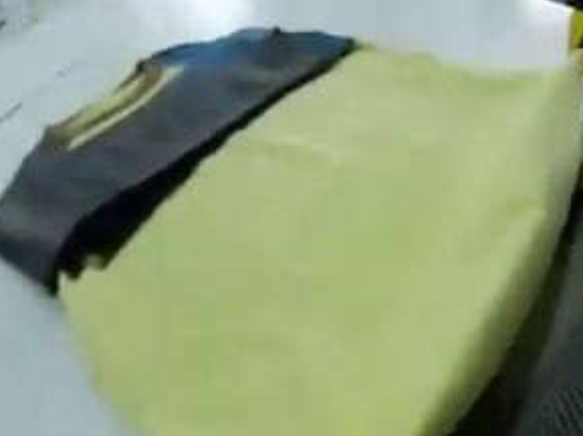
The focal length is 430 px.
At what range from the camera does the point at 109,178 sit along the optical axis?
0.929ft

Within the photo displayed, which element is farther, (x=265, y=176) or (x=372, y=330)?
(x=265, y=176)

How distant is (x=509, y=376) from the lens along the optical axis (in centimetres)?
15.0

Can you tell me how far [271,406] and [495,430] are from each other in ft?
0.286

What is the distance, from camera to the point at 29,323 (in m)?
0.220

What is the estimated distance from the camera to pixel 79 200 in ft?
0.883

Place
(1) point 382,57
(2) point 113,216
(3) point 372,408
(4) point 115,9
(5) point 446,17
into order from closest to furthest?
(3) point 372,408
(2) point 113,216
(1) point 382,57
(5) point 446,17
(4) point 115,9

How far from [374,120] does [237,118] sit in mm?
98

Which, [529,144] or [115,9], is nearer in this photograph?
[529,144]

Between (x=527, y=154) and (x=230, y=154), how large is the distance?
18.2 cm

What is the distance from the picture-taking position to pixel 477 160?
22.0 cm

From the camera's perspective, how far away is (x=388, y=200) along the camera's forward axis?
0.712 ft

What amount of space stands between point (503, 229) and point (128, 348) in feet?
0.584

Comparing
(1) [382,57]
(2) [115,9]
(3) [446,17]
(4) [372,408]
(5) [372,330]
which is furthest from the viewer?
(2) [115,9]

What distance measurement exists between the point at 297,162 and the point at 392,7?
336mm

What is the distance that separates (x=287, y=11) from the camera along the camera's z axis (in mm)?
496

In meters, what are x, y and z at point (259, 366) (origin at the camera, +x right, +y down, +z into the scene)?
(-0.014, 0.057, 0.160)

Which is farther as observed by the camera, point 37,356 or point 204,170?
point 204,170

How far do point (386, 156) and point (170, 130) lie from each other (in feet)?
0.539

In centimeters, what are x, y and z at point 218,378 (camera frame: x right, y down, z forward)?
(-3.0, 6.2, 16.0)

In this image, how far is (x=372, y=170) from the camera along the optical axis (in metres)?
0.246

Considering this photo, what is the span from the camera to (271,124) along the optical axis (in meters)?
0.304

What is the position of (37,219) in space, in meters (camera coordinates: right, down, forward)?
(-0.182, -0.010, 0.269)
